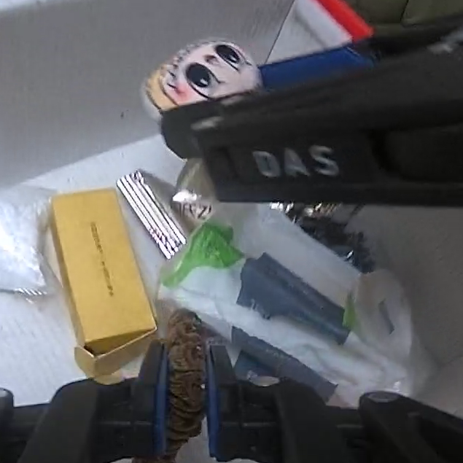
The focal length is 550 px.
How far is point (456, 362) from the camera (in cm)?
25.1
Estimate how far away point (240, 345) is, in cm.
20.8
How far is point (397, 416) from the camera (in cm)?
8.5
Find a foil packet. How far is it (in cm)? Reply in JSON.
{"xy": [152, 214], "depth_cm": 25.7}
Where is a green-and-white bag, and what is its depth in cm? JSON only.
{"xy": [275, 294], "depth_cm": 19.8}
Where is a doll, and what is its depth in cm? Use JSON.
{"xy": [206, 75], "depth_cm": 19.5}
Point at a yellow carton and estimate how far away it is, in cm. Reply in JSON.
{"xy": [100, 268], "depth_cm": 22.4}
